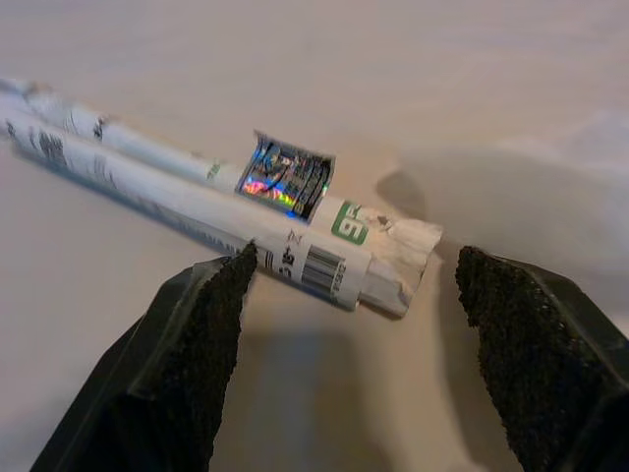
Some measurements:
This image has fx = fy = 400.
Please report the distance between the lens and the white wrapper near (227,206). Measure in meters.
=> 0.110 m
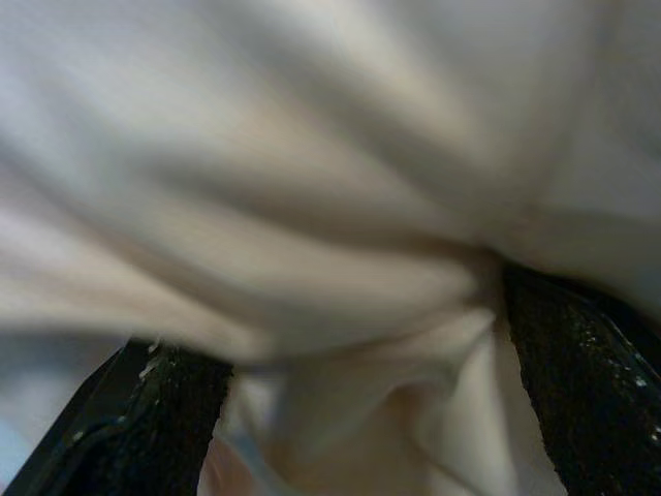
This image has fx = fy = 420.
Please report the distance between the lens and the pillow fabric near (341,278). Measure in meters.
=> 0.068 m
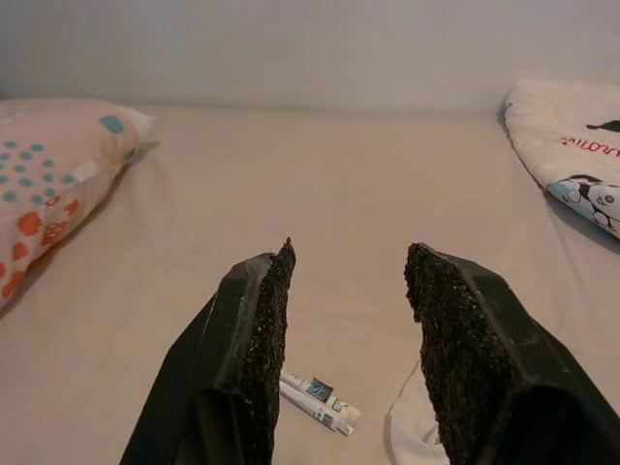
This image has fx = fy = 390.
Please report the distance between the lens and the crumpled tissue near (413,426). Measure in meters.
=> 0.390 m
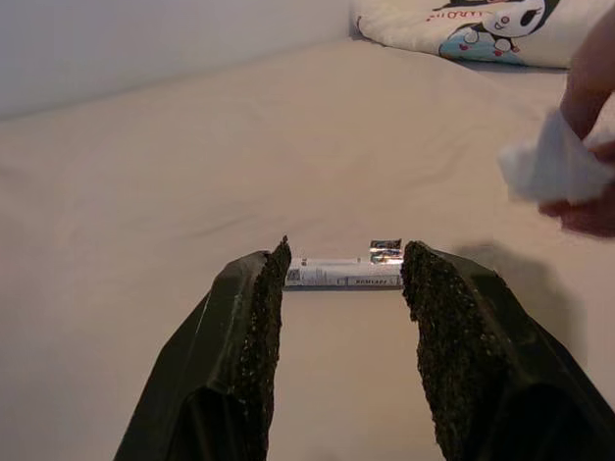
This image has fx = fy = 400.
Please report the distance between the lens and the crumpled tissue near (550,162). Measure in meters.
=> 0.203 m
